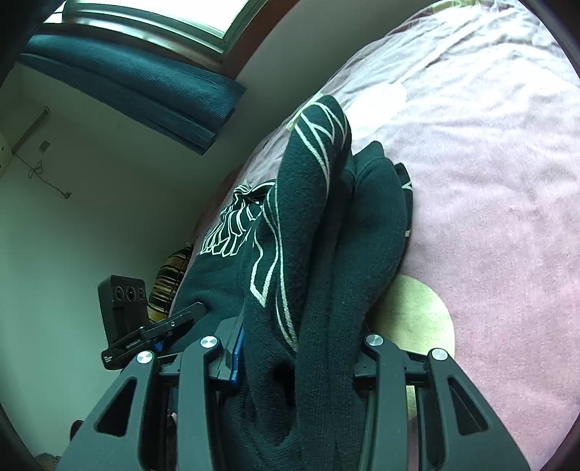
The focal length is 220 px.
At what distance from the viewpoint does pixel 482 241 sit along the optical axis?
0.082 meters

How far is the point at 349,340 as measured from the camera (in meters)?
0.076

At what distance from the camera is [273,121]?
71.4 centimetres

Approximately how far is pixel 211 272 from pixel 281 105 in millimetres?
626

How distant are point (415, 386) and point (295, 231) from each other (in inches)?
3.13

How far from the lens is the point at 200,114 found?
0.550 metres

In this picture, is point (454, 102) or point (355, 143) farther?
point (355, 143)

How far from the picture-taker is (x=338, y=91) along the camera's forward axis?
341 millimetres

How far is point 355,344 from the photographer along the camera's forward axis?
0.250ft

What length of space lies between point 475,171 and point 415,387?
0.400ft

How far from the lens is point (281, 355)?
0.253 feet

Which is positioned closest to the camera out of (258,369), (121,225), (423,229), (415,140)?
(258,369)

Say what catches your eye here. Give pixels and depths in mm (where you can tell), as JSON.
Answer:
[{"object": "blue curtain", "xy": [127, 83]}, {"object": "sweater", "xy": [326, 253], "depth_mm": 97}, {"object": "sheet", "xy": [489, 181]}]

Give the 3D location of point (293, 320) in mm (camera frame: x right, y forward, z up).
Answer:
(0, 82, -30)

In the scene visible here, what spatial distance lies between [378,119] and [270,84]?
0.542 metres

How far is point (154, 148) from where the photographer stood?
84.4 cm

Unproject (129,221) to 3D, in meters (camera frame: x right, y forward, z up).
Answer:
(-0.800, 0.883, 0.105)

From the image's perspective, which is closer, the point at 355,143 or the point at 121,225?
the point at 355,143
